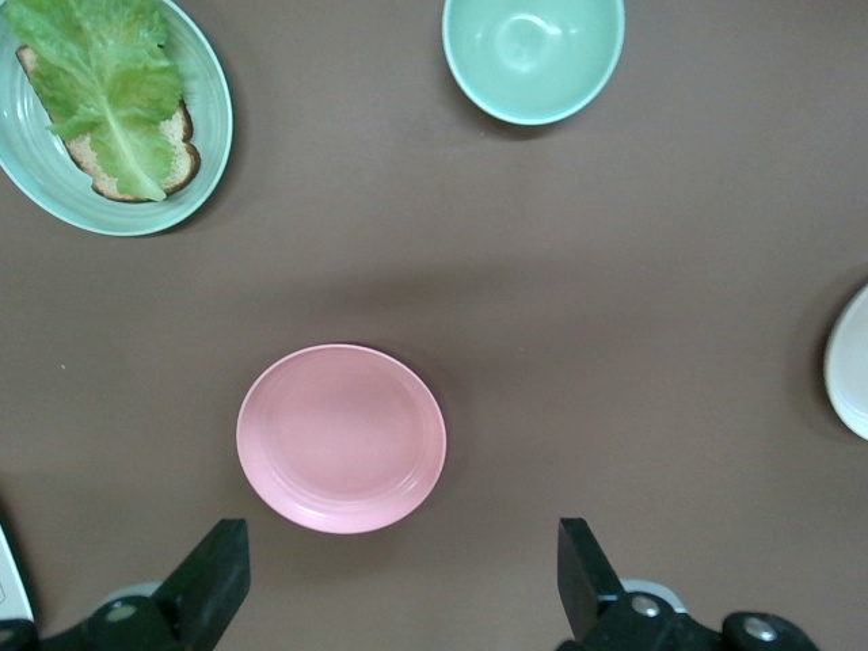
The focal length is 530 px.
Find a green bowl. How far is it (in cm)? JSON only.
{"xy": [532, 60], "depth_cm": 43.1}
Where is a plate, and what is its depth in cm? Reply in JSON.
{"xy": [342, 430], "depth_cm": 52.3}
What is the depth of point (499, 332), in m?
0.501
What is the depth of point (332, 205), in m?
0.466
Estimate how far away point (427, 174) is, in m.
0.461
